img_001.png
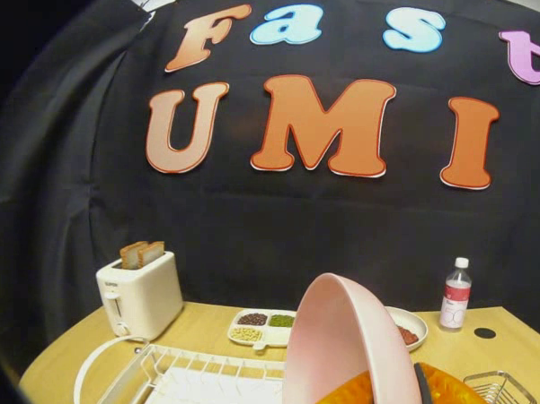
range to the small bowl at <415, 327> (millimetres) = 504
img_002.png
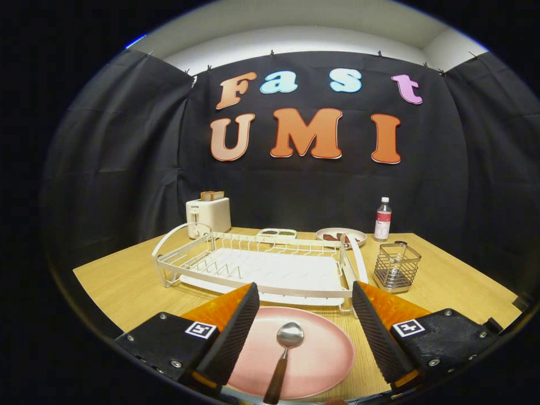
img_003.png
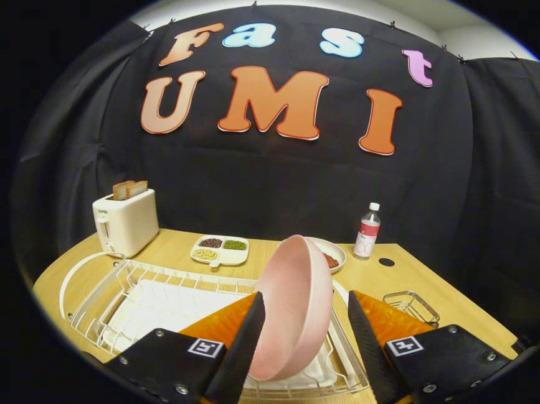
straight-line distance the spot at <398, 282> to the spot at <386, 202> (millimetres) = 378
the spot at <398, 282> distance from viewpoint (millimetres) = 390
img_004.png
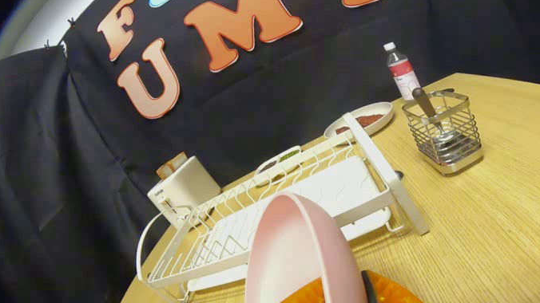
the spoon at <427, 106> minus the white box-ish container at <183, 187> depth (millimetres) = -396
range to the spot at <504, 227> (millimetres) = 152
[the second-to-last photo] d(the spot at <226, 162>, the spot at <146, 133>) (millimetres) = 392
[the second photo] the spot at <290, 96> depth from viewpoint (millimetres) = 825
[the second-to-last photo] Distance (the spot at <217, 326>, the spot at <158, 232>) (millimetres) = 648
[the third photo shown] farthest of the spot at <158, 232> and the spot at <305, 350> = spot at <158, 232>
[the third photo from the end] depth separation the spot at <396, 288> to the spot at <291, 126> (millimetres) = 587
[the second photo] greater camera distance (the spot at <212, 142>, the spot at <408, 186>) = spot at <212, 142>
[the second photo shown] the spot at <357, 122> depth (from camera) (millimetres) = 738
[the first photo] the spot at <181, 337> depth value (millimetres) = 546
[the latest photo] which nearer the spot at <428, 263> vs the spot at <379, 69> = spot at <428, 263>
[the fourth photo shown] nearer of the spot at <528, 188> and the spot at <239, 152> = spot at <528, 188>
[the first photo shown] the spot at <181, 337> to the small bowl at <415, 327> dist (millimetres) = 504
